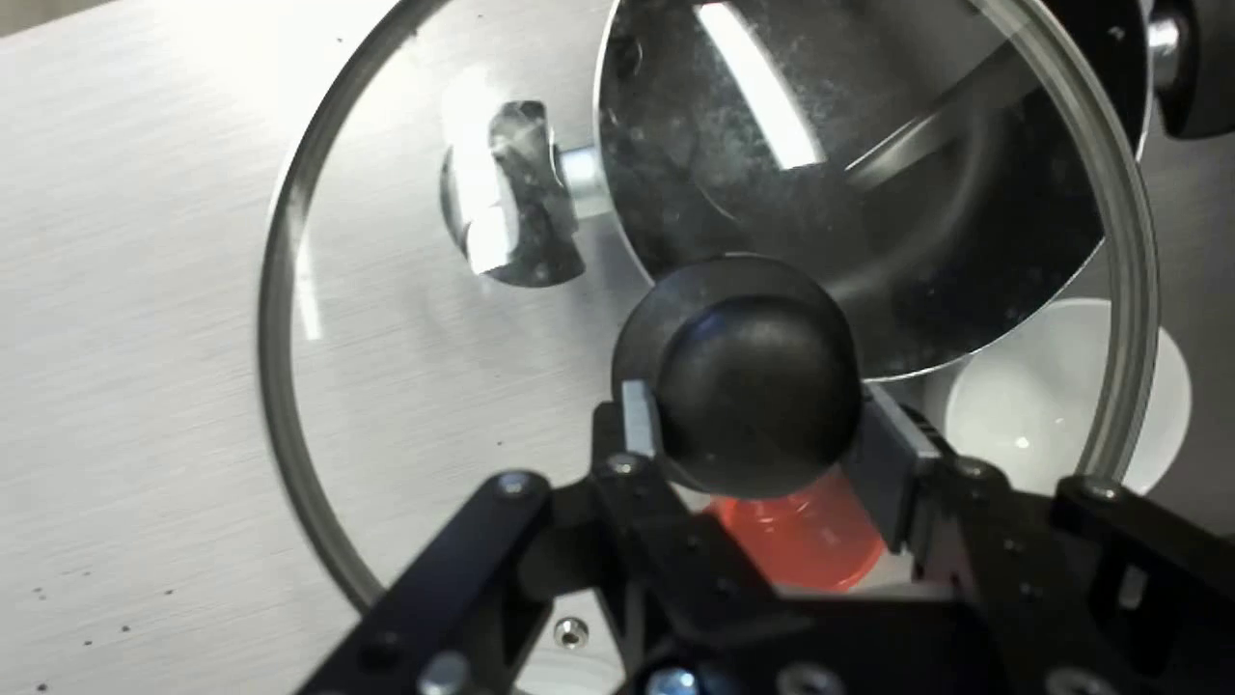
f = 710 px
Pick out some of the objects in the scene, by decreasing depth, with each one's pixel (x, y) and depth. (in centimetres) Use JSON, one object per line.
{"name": "white bowl", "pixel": [1025, 404], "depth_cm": 44.6}
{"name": "red plastic cup", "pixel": [818, 537], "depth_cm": 44.6}

